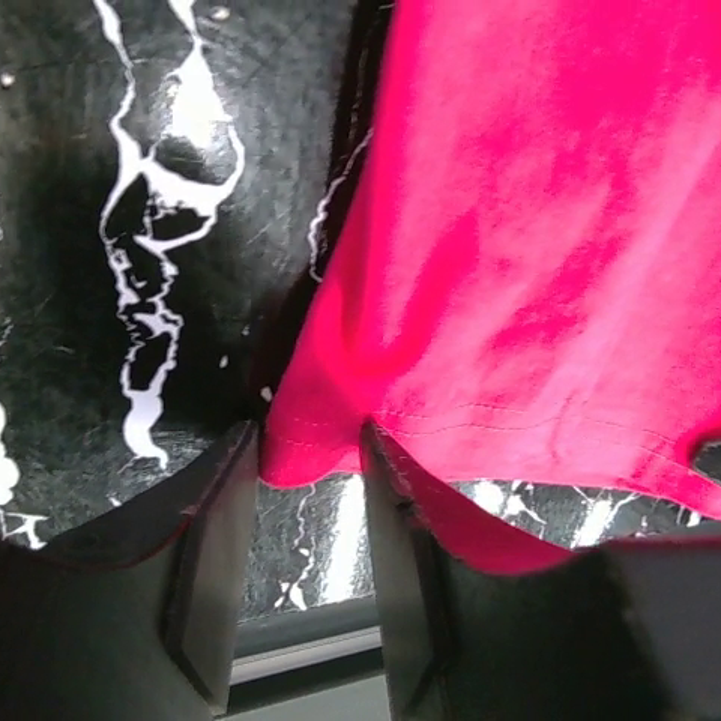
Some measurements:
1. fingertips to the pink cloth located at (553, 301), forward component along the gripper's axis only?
0.029 m
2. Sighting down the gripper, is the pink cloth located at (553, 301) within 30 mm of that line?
nope
